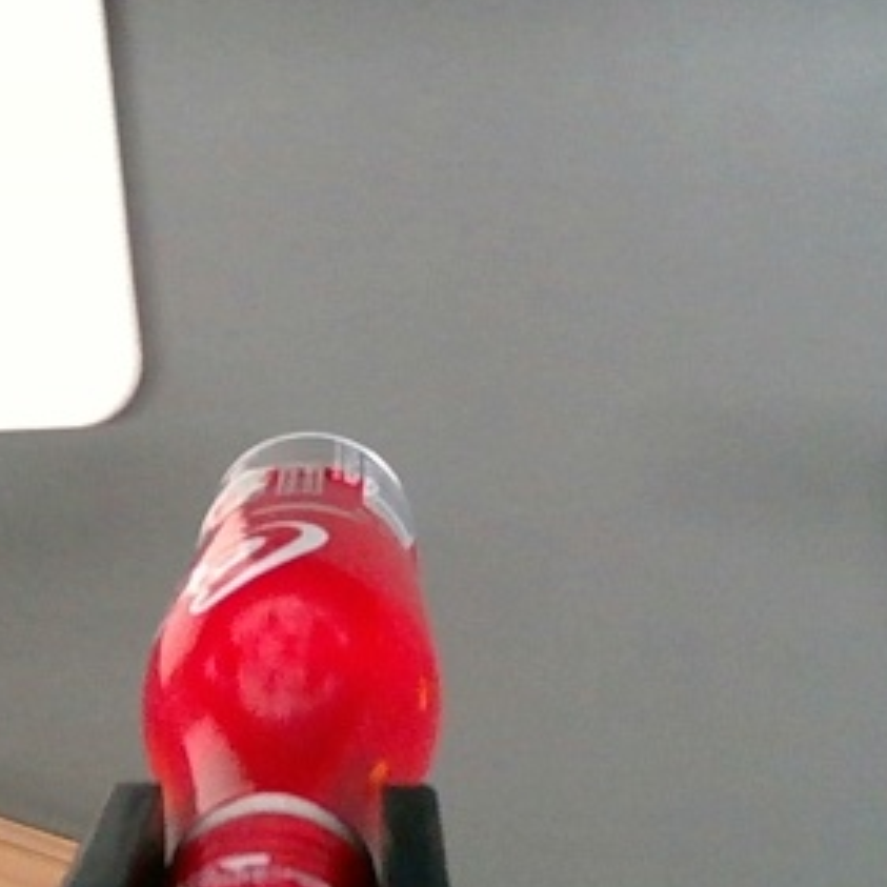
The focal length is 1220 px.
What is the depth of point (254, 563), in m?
0.202
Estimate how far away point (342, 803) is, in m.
0.164
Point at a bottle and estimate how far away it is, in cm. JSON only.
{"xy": [291, 702], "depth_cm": 17.5}
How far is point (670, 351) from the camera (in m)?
0.564
